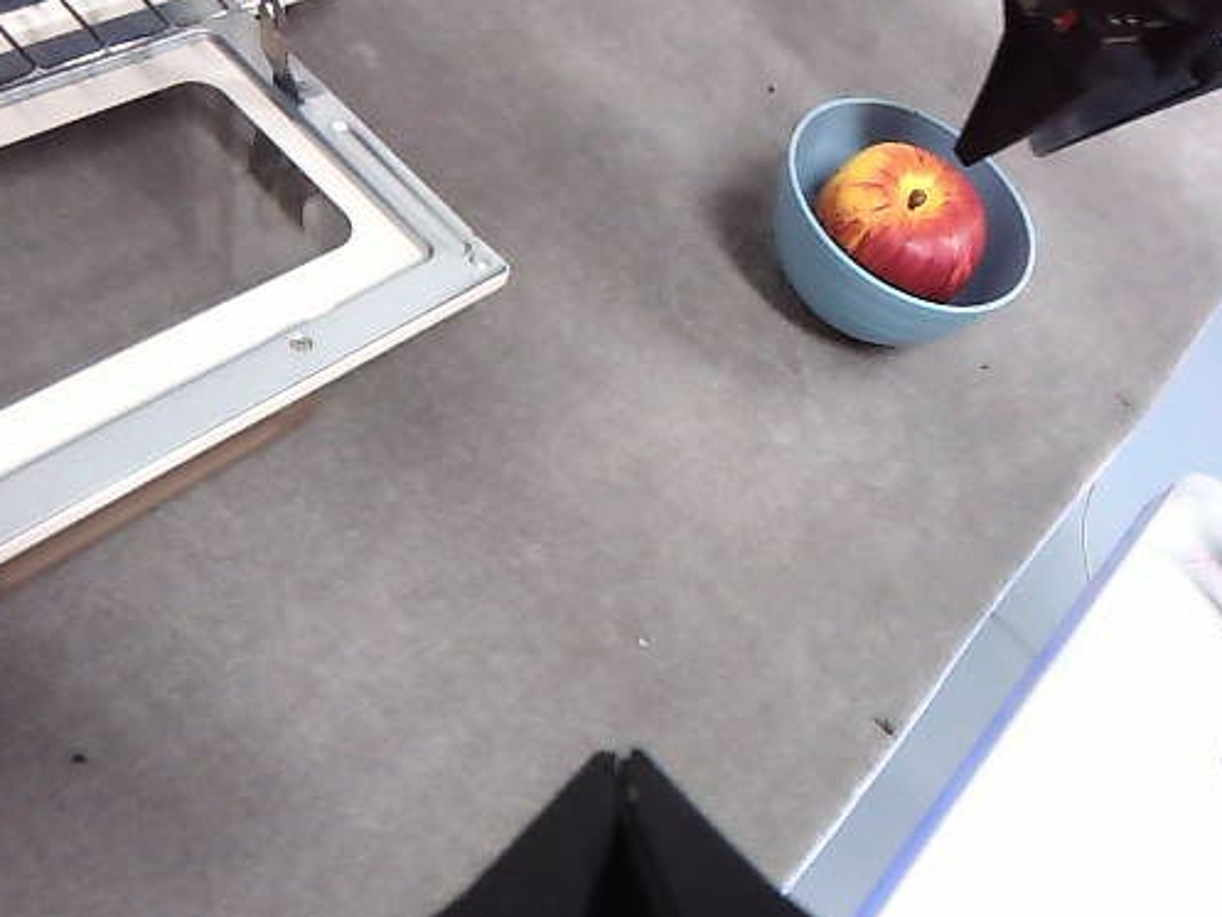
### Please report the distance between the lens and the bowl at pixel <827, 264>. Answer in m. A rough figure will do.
0.46

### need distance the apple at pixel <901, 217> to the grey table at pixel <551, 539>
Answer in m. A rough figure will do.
0.20

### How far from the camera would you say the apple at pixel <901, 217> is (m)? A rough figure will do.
0.47

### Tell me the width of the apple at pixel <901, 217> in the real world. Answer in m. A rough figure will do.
0.07

